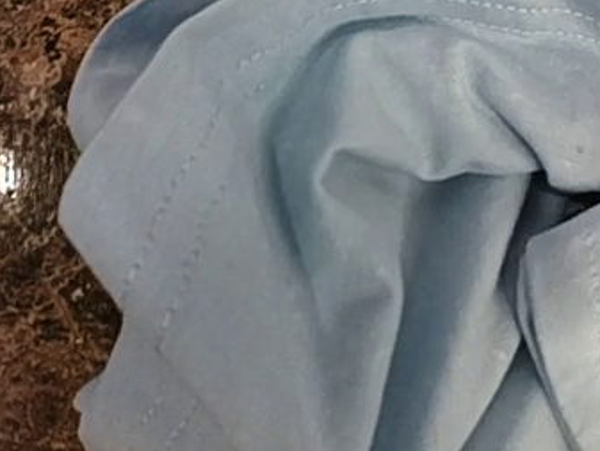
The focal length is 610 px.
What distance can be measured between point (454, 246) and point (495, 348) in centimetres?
2.6

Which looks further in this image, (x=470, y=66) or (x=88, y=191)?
(x=470, y=66)

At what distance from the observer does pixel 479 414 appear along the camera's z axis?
135 millimetres

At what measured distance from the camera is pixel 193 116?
124 millimetres

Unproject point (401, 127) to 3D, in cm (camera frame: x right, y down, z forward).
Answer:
(2.3, -2.2, 13.8)

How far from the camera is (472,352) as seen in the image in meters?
0.135

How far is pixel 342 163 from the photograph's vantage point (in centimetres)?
13.5

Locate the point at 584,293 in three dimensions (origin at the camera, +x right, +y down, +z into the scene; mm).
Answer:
(68, 16, 134)

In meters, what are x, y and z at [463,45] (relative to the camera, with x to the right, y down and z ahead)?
(0.039, -0.043, 0.139)

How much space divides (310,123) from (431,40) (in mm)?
36

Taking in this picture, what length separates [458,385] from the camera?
0.436 ft

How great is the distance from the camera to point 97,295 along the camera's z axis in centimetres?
14.1

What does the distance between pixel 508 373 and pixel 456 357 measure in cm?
1.7

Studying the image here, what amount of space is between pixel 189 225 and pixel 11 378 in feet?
0.216

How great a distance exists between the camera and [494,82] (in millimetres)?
140

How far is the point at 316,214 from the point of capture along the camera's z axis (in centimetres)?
13.1

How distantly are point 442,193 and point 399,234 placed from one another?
1.5 cm

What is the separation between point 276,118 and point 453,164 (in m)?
0.043

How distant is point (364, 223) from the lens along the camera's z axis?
13.5cm
